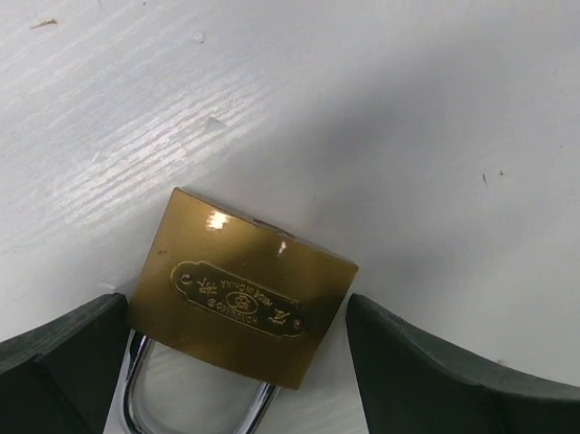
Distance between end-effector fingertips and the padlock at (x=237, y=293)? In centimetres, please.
Approximately 1.6 cm
